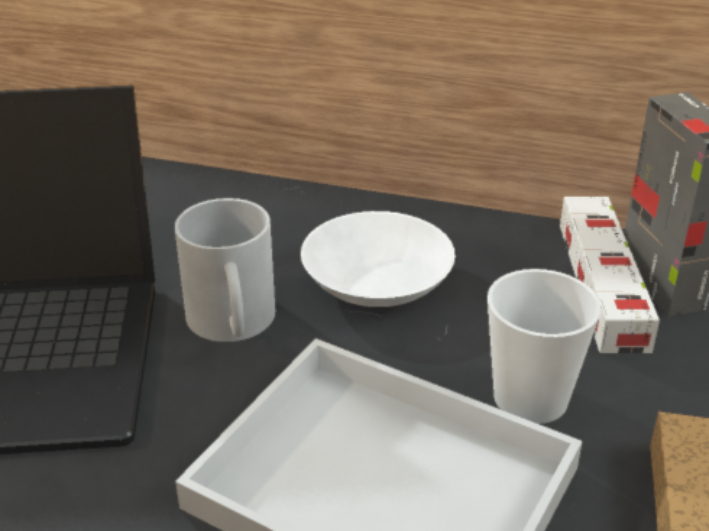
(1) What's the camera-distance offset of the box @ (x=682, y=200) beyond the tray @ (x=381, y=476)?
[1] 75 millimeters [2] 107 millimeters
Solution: 2
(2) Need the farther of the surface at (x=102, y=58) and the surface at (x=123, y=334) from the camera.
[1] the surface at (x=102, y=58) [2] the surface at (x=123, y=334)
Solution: 1
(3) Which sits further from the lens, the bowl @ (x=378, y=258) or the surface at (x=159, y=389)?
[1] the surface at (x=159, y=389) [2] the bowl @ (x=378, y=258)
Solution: 2
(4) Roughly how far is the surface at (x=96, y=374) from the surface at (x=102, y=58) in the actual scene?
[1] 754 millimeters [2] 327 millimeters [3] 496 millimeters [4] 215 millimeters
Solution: 1
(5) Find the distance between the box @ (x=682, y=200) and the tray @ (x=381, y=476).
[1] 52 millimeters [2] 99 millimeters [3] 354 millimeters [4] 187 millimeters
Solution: 3
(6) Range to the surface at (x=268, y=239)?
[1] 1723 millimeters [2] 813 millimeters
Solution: 2
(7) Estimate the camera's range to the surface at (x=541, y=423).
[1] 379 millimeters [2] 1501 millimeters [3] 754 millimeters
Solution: 3
